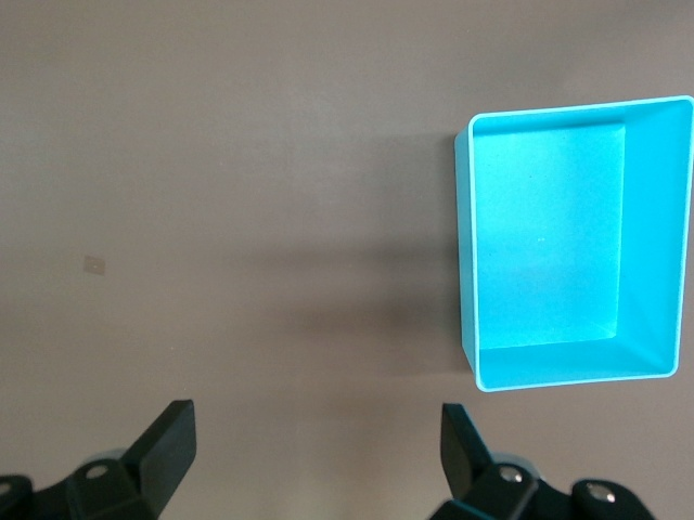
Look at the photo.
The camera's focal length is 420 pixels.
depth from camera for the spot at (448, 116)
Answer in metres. about 0.54 m
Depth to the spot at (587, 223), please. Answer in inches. about 22 in
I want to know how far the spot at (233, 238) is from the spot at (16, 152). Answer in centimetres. about 31 cm
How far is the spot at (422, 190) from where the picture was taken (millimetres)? about 557 mm
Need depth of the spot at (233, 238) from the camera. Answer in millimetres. about 570 mm
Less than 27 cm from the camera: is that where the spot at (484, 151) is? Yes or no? no
